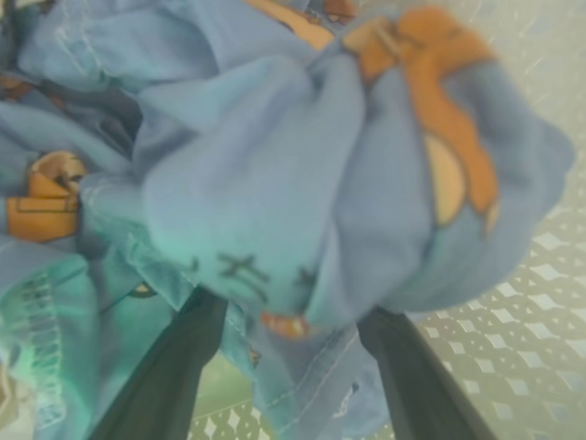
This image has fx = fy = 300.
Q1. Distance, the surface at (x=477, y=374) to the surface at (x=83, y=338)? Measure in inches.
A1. roughly 6.3 inches

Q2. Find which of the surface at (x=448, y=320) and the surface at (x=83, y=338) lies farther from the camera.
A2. the surface at (x=448, y=320)

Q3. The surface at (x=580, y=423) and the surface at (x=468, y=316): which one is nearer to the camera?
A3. the surface at (x=580, y=423)

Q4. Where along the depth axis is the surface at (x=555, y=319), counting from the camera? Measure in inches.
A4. roughly 4.2 inches

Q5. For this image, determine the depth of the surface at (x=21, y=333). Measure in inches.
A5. roughly 3.1 inches

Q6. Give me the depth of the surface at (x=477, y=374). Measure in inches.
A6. roughly 5.2 inches

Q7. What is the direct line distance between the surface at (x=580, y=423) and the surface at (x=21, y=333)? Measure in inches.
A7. roughly 7.2 inches

